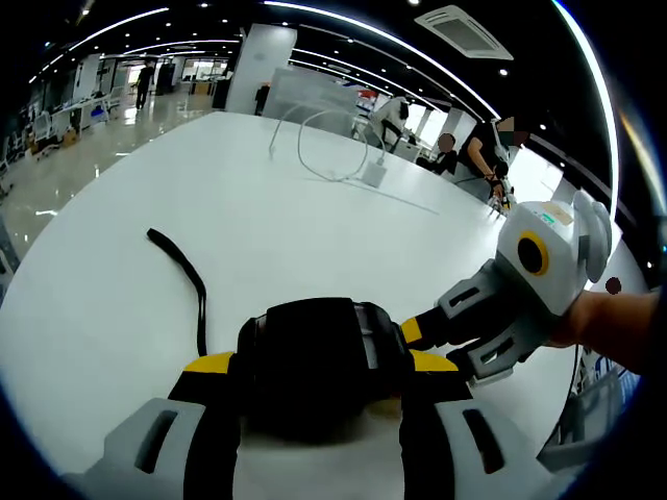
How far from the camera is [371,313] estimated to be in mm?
94

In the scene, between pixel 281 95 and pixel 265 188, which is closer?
pixel 265 188

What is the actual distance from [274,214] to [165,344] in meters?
0.211

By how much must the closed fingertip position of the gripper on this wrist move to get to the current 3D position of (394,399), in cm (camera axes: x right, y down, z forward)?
(4.9, 5.9, 2.9)

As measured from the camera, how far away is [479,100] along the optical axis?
3.115 meters

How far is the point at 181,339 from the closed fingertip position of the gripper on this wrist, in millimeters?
111

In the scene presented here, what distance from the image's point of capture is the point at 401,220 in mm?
413

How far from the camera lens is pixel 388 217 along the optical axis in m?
0.400

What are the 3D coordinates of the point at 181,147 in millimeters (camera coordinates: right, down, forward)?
(-333, -242, 377)

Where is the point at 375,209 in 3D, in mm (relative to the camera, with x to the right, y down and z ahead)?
(88, -83, 406)

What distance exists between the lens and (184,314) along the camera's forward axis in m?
0.142

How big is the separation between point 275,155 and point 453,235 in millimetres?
459

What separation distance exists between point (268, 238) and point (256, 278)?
0.063 meters

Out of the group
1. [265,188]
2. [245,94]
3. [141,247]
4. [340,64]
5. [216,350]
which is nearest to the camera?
[216,350]

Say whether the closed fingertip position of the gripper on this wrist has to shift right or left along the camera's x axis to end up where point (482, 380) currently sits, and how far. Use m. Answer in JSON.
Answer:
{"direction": "right", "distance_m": 0.100}

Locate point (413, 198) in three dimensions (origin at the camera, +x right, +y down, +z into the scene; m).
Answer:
(0.230, -0.152, 0.559)

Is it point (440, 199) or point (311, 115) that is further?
point (311, 115)

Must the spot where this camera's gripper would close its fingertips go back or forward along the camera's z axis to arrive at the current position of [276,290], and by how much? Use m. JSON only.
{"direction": "forward", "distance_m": 0.083}

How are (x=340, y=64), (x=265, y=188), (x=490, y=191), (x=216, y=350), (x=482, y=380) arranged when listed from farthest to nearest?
(x=340, y=64) → (x=490, y=191) → (x=265, y=188) → (x=216, y=350) → (x=482, y=380)

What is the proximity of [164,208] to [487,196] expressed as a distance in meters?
1.816

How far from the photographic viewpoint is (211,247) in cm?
20.6

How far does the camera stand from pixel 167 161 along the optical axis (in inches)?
12.30

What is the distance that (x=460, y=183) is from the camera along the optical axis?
4.235 ft

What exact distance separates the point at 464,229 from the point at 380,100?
6.405 meters

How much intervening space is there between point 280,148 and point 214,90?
5.469 metres

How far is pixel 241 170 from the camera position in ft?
1.175

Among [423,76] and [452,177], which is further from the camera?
[423,76]
